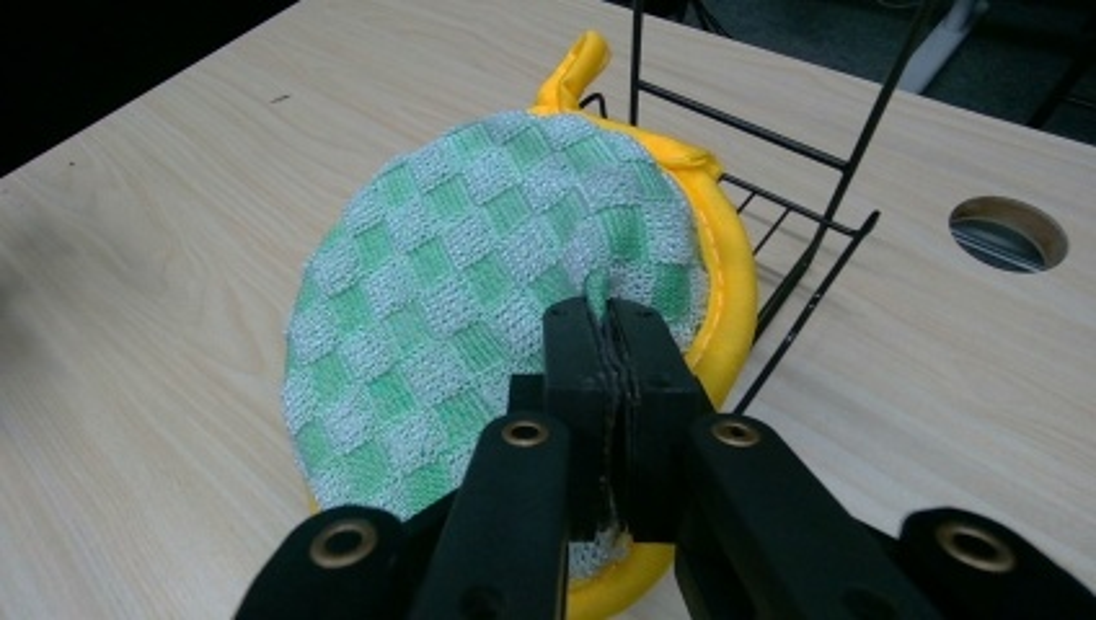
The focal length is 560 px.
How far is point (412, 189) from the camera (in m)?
0.147
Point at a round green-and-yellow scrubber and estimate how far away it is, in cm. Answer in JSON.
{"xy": [554, 205], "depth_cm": 12.5}
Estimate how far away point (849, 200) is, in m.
0.298
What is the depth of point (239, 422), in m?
0.266
